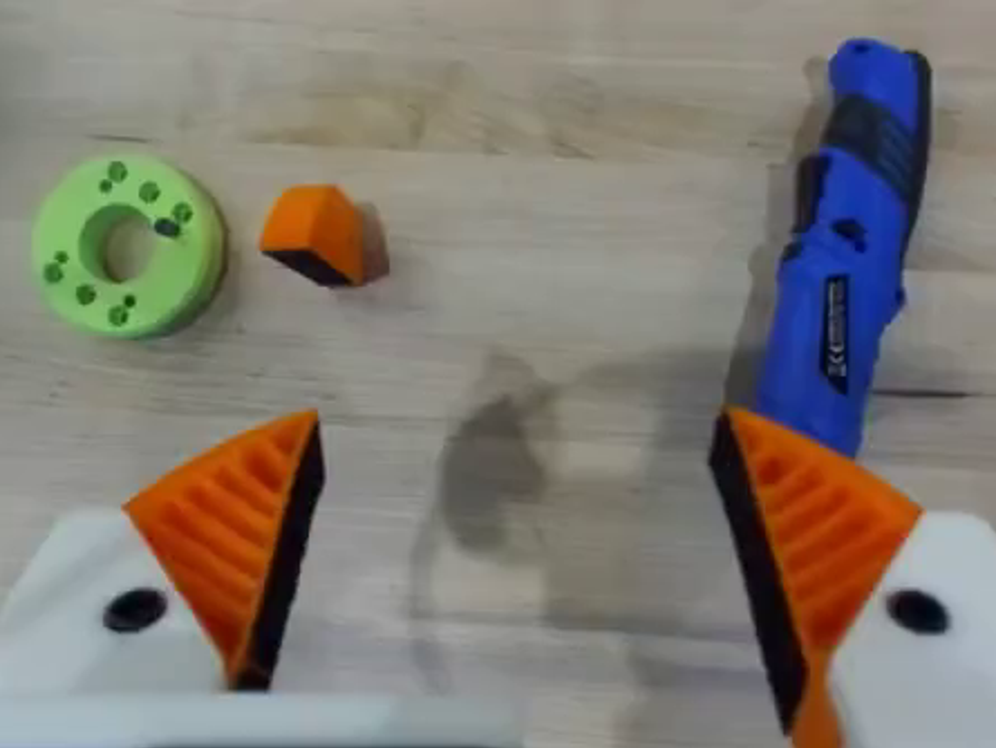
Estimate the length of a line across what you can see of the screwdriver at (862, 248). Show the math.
True span ≈ 4.7 cm
Opposite edges: (792, 230), (903, 259)
Apparent span = √((903 - 792)² + (259 - 230)²) = 115 px
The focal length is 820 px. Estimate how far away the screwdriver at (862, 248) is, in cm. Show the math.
Depth = focal length · true span / apparent span = 820 · 4.7 / 115 = 33.5 cm
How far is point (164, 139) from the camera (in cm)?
41.1
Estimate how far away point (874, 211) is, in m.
0.351
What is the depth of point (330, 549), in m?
0.399
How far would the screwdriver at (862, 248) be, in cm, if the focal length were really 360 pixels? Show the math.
Depth = focal length · true span / apparent span = 360 · 4.7 / 115 = 14.7 cm
